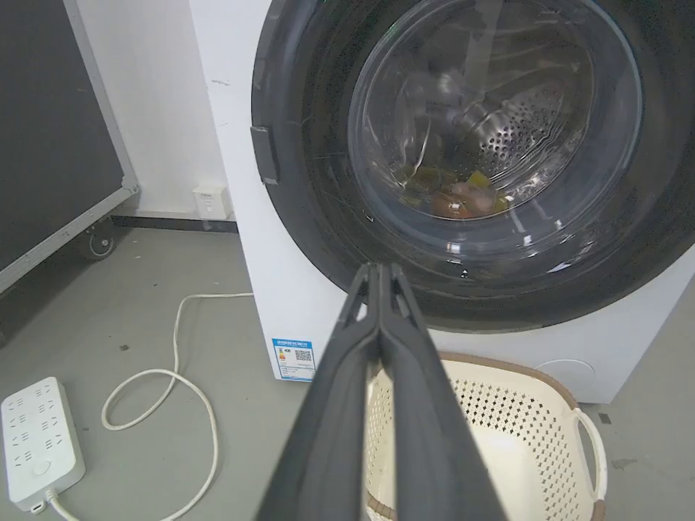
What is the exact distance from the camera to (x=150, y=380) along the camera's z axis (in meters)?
0.749

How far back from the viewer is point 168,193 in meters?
1.173

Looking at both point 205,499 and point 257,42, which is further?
point 205,499

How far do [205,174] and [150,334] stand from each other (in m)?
0.499

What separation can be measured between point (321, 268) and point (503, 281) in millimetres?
232

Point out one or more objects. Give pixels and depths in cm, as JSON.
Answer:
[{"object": "door", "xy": [495, 131], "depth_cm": 39.1}, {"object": "black wheeled case", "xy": [10, 145], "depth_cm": 78.4}]

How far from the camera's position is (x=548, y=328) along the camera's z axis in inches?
19.92

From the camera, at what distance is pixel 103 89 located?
3.267 feet

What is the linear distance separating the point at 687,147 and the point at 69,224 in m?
1.215

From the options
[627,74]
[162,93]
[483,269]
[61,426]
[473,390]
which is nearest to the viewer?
[627,74]

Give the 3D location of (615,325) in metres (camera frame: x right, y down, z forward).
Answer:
(0.392, 0.097, 0.481)

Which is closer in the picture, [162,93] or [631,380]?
[631,380]

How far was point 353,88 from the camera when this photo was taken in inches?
14.60

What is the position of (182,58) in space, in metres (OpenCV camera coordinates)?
(-0.420, -0.515, 0.919)

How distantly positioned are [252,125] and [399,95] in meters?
0.162

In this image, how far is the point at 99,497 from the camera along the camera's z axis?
57.3cm

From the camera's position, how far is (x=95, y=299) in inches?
38.46

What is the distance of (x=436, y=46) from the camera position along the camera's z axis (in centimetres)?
34.4
